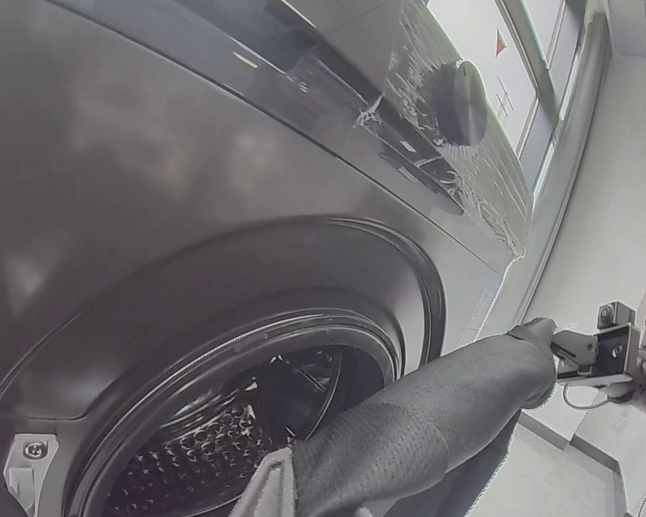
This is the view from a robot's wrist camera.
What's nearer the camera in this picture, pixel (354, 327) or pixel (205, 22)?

Pixel (205, 22)

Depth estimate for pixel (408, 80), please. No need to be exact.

Around 7 inches

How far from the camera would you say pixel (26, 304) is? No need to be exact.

Around 4 inches

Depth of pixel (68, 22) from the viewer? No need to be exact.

Around 3 inches

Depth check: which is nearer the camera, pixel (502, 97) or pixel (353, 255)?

Pixel (353, 255)

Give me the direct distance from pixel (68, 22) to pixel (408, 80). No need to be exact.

Around 7 inches

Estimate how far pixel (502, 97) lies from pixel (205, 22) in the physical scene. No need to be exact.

Around 78 inches

